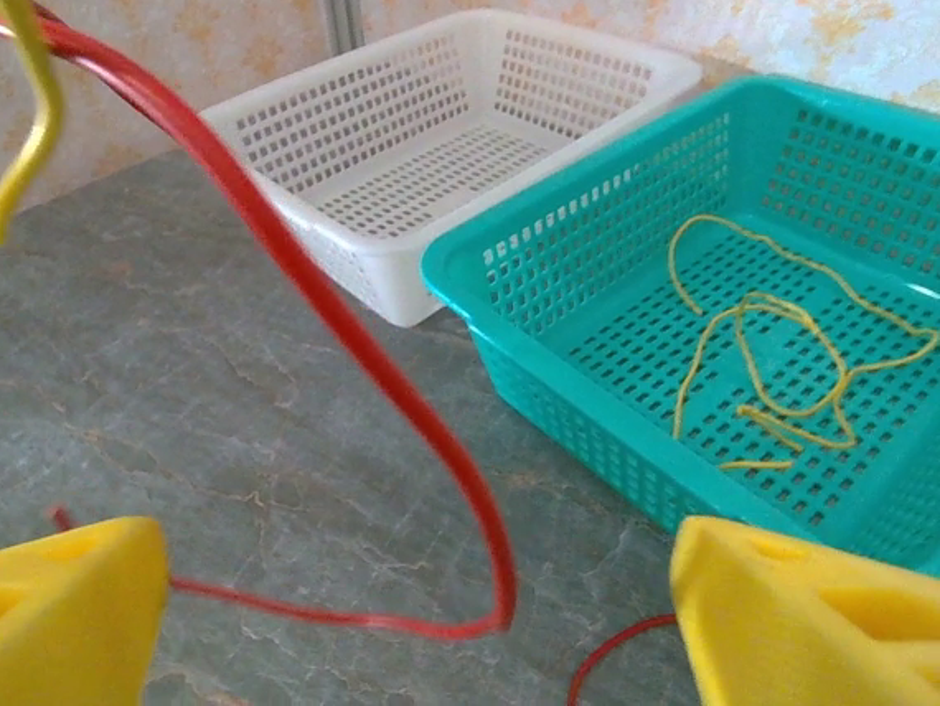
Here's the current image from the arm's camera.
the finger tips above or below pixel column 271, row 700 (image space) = above
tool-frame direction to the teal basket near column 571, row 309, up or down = down
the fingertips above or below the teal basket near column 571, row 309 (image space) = below
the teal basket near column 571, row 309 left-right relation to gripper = right
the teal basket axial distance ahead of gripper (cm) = 32.4
